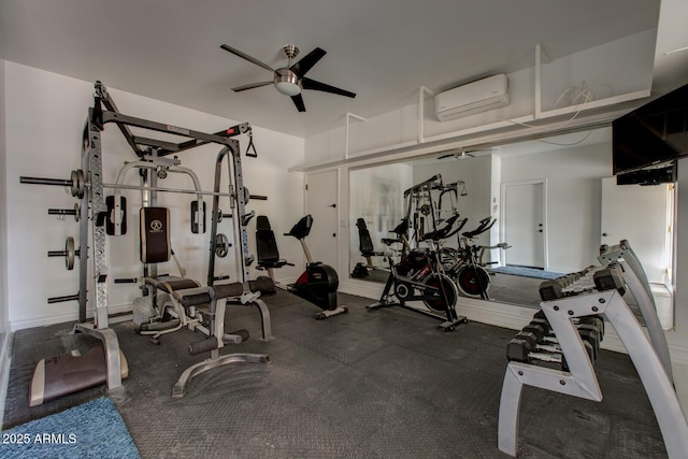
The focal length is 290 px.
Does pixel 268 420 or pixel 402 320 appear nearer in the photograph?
pixel 268 420

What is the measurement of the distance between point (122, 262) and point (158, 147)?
1622 millimetres

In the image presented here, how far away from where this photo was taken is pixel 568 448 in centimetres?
155

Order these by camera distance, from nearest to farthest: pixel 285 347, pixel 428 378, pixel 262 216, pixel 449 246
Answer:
pixel 428 378
pixel 285 347
pixel 449 246
pixel 262 216

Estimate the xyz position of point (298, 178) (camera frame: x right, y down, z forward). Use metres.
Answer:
(-0.91, -1.00, 5.85)

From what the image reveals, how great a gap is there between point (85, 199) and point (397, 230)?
3707 millimetres

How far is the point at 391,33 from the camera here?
8.74ft

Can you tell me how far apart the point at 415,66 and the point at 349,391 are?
3227 millimetres

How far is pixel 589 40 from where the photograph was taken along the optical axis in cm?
271

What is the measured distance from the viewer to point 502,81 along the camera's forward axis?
317 cm

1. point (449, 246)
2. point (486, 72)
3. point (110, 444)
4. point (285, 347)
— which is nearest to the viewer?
point (110, 444)

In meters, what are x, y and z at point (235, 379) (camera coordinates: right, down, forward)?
(-0.82, 1.14, 2.22)

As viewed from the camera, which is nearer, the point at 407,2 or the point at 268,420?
the point at 268,420

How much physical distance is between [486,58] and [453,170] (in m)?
1.51

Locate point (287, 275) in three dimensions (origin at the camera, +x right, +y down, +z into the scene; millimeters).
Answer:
(-1094, 896, 5703)

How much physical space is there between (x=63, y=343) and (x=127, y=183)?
198 cm

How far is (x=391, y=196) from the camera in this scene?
5102 millimetres

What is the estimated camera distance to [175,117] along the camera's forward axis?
169 inches

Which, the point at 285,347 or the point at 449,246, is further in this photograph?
the point at 449,246

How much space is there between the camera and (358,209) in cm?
525

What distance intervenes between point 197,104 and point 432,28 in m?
3.39

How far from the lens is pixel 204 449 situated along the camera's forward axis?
153cm

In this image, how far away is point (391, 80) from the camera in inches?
139
